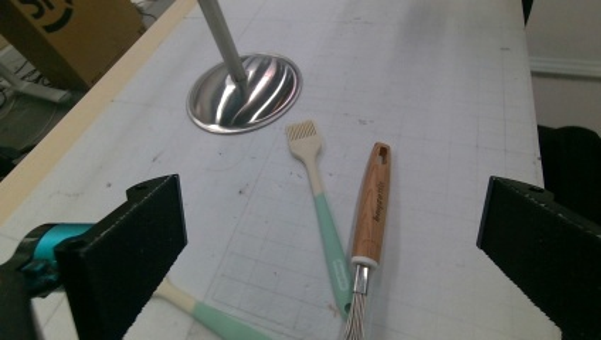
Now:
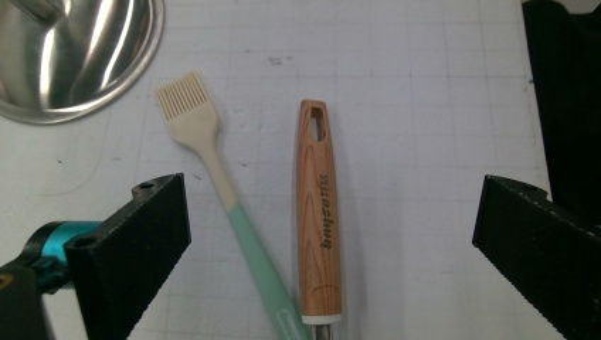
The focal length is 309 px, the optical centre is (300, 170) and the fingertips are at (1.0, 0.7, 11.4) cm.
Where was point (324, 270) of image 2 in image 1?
[372, 232]
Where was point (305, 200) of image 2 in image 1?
[367, 192]
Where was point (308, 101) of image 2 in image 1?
[379, 143]
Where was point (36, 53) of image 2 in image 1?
[221, 97]
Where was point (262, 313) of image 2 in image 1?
[323, 262]
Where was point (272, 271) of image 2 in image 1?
[336, 237]
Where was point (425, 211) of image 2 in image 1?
[449, 223]
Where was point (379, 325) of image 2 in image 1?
[404, 289]
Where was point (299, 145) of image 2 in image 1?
[369, 166]
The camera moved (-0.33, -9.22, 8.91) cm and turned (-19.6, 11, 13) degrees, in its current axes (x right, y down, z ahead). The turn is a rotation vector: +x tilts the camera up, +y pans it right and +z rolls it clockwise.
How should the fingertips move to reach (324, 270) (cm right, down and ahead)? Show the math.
Match in image 1: (372, 232)
Lens distortion: small
Corrected for the turn = (372, 232) rotated by (19.6, -11, -13) degrees = (311, 115)
Disparity in y = 115 - 270 = -155 px
Pixels from centre = 115 - 170 = -55 px
Depth = (focal length × move down - pixels from centre × move ahead) / disparity = (309 × (-9.22) - (-55) × 8.91) / (-155) = (-2848.98 - (-490.05)) / (-155) = -2358.93 / (-155) = 15.2 cm
Right of the camera = (x - centre x) × depth / focal length = (324 - 300) × 15.2 / 309 = 1.2 cm
Down from the camera = (y - centre y) × depth / focal length = (270 - 170) × 15.2 / 309 = 4.9 cm
From the fingertips = (right, down, depth) - fingertips = (1.2, 4.9, 15.2) - (1.0, 0.7, 11.4) = (0.2, 4.2, 3.8) cm
Between the fingers? no
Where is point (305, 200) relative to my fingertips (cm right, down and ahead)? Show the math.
Match in image 1: (367, 192)
Lens distortion: small
Corrected for the turn = (367, 192) rotated by (19.6, -11, -13) degrees = (299, 76)
Disparity in y = 76 - 200 = -124 px
Pixels from centre = 76 - 170 = -94 px
Depth = (focal length × move down - pixels from centre × move ahead) / disparity = (309 × (-9.22) - (-94) × 8.91) / (-124) = (-2848.98 - (-837.54)) / (-124) = -2011.44 / (-124) = 16.2 cm
Right of the camera = (x - centre x) × depth / focal length = (305 - 300) × 16.2 / 309 = 0.3 cm
Down from the camera = (y - centre y) × depth / focal length = (200 - 170) × 16.2 / 309 = 1.6 cm
From the fingertips = (right, down, depth) - fingertips = (0.3, 1.6, 16.2) - (1.0, 0.7, 11.4) = (-0.7, 0.9, 4.8) cm
Between the fingers? no
